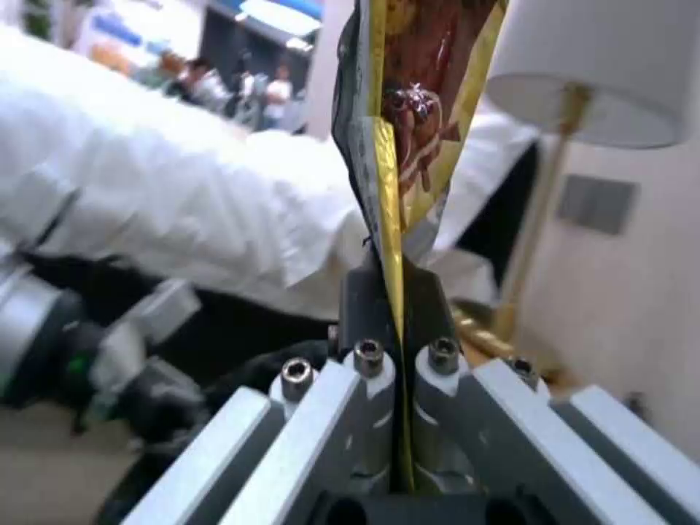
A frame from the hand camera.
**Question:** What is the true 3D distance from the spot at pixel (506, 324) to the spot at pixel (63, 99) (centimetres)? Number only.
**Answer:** 85.7

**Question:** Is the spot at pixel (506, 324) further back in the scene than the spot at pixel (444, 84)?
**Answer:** yes

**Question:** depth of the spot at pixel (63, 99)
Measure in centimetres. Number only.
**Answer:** 61.1

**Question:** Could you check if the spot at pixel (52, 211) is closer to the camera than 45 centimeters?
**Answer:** no

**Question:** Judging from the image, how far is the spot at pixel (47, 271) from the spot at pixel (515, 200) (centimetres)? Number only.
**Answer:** 112.2

